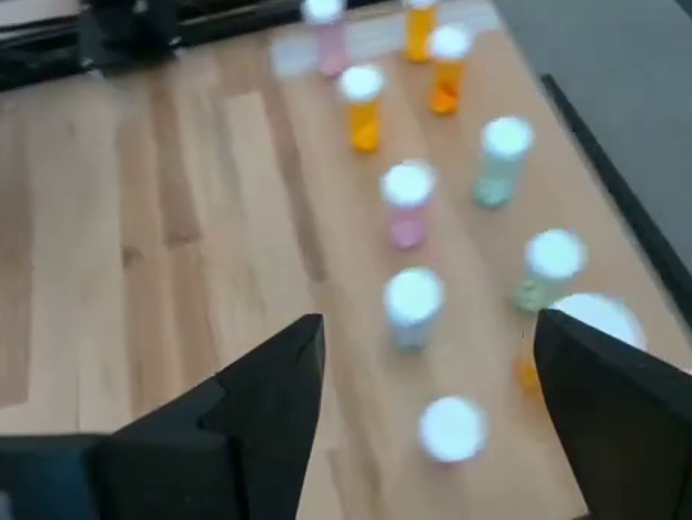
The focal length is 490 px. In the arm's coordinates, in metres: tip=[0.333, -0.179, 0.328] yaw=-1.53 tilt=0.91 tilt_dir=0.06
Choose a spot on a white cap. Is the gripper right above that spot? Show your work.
White cap: at (455, 429)
Going straight down, the gripper lands at: (412, 460)
Error right in the picture: about 0.017 m
Error up in the picture: about 0.004 m
Picture right, in the arm's axes = (cos(yaw), sin(yaw)) = (cos(-1.53), sin(-1.53)) = (0.041, -0.999)
Picture up, in the arm's axes = (-sin(yaw), cos(yaw)) = (0.999, 0.041)
Move = error right * picture right + error up * picture up = 0.017 * (0.041, -0.999) + 0.004 * (0.999, 0.041) = (0.005, -0.017) m
New position = tip + move = (0.333, -0.179) + (0.005, -0.017) = (0.338, -0.196) m
Distance to move = sqrt(0.005^2 + (-0.017)^2) = 0.018 m
Lined up (within 0.02 m)? 0.018 < 0.02, so yes
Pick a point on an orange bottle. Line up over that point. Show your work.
Orange bottle: at (450, 44)
Going straight down, the gripper lands at: (412, 460)
Error right in the picture: about 0.028 m
Error up in the picture: about 0.246 m
Picture right, in the arm's axes = (cos(yaw), sin(yaw)) = (cos(-1.53), sin(-1.53)) = (0.041, -0.999)
Picture up, in the arm's axes = (-sin(yaw), cos(yaw)) = (0.999, 0.041)
Move = error right * picture right + error up * picture up = 0.028 * (0.041, -0.999) + 0.246 * (0.999, 0.041) = (0.247, -0.018) m
New position = tip + move = (0.333, -0.179) + (0.247, -0.018) = (0.580, -0.197) m
Distance to move = sqrt(0.247^2 + (-0.018)^2) = 0.248 m
Lined up to begin with (within 0.02 m)? 0.248 >= 0.02, so no
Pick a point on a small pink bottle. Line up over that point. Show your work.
Small pink bottle: at (411, 178)
Going straight down, the gripper lands at: (412, 460)
Error right in the picture: about 0.000 m
Error up in the picture: about 0.138 m
Picture right, in the arm's axes = (cos(yaw), sin(yaw)) = (cos(-1.53), sin(-1.53)) = (0.041, -0.999)
Picture up, in the arm's axes = (-sin(yaw), cos(yaw)) = (0.999, 0.041)
Move = error right * picture right + error up * picture up = 0.000 * (0.041, -0.999) + 0.138 * (0.999, 0.041) = (0.138, 0.006) m
New position = tip + move = (0.333, -0.179) + (0.138, 0.006) = (0.471, -0.173) m
Distance to move = sqrt(0.138^2 + 0.006^2) = 0.138 m
Lined up to begin with (within 0.02 m)? 0.138 >= 0.02, so no
